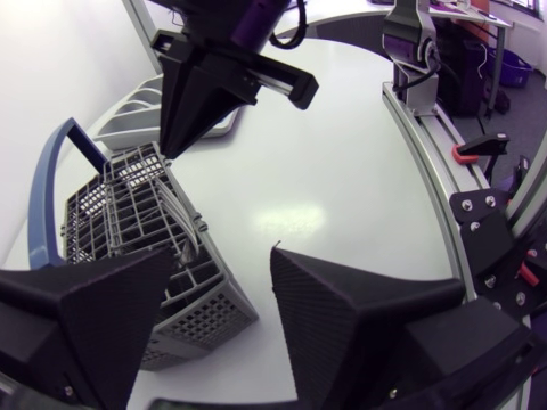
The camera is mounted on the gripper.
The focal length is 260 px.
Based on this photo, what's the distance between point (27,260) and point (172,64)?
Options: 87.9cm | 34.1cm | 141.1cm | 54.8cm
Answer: 54.8cm
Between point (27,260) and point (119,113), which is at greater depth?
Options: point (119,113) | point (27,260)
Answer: point (119,113)
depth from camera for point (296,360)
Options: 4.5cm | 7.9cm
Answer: 7.9cm
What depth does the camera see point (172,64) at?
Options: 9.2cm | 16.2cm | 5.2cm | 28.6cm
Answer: 16.2cm
